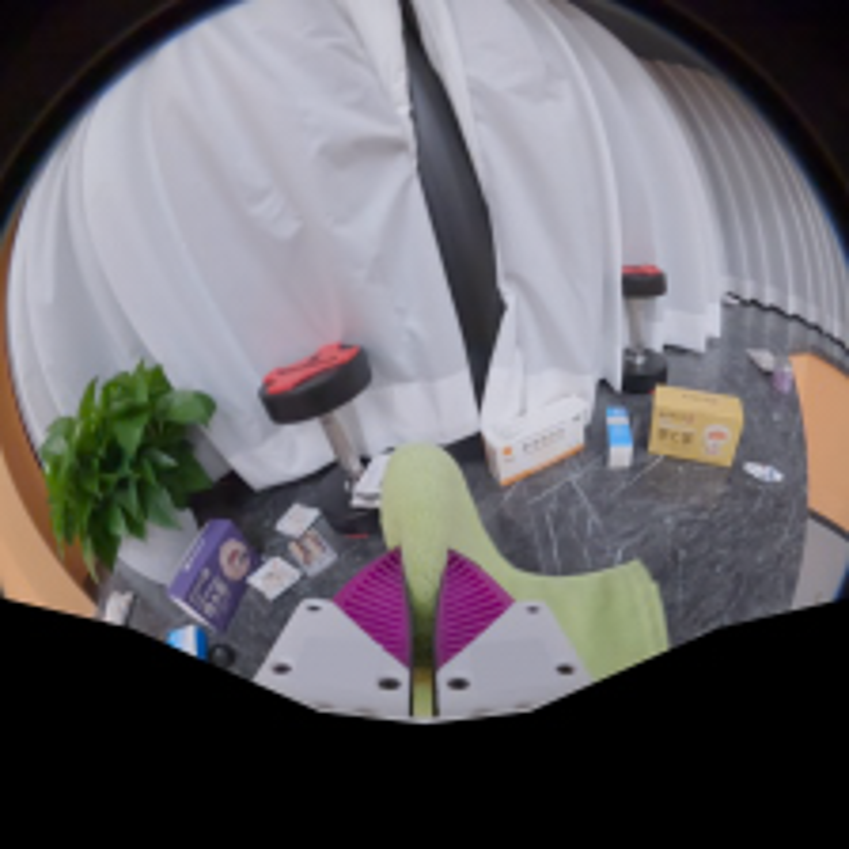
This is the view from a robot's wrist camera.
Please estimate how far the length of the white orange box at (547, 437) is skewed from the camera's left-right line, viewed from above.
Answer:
Around 14 degrees
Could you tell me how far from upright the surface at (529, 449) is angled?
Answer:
Around 3 degrees
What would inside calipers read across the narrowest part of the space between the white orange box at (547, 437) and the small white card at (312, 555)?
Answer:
Around 11in
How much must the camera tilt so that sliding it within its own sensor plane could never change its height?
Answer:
Around 60 degrees
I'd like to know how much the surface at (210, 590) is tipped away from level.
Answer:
Around 87 degrees
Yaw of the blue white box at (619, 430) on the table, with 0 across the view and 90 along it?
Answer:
Around 60 degrees
